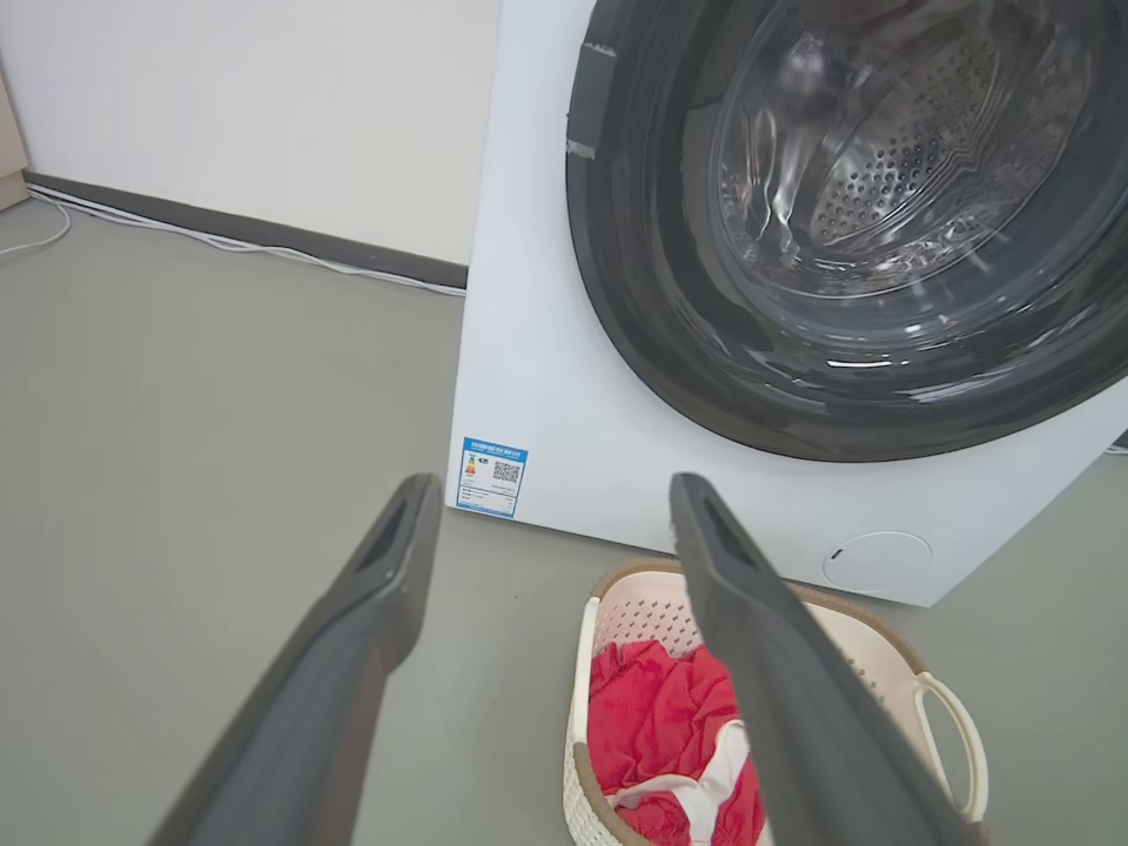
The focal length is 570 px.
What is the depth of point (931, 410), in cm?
47.1
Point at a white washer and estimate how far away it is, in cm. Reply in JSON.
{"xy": [892, 366], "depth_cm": 46.6}
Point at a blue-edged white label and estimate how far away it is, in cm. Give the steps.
Position in the image: (490, 477)
Edge pixels: (461, 472), (520, 485)
Size in the image = √((520 - 461)² + (485 - 472)²) = 60 px
Actual size ≈ 6.5 cm
Distance = focal length × actual size / size in the image = 570 × 6.5 / 60 = 61.8 cm
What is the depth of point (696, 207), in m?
0.404
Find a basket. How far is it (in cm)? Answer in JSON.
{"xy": [637, 609], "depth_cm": 51.3}
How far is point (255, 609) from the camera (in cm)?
54.6
